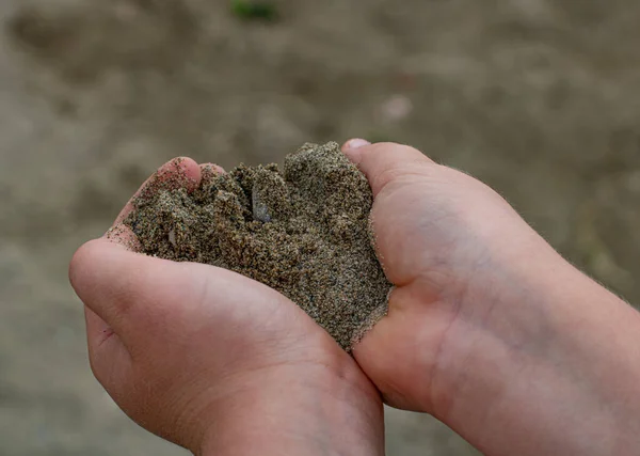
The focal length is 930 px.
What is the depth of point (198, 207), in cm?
26.7
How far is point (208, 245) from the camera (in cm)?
26.1
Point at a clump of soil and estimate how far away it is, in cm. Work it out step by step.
Position in the image: (281, 235)
Edge pixels: (140, 197), (389, 284)
Apparent size = sqrt((389 - 140)^2 + (284 - 197)^2) = 264 px
Actual size ≈ 7.5 cm
Distance = focal length * actual size / apparent size = 930 * 7.5 / 264 = 26.4 cm
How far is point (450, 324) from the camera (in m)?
0.24
